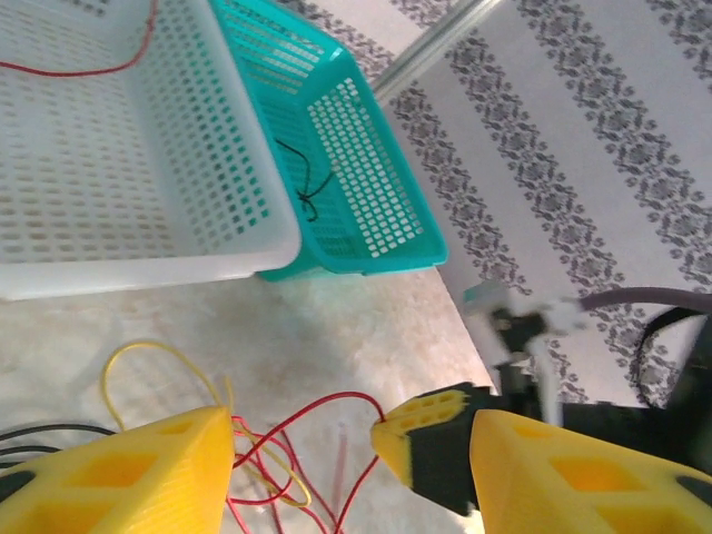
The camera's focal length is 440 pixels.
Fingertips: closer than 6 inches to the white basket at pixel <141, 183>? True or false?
false
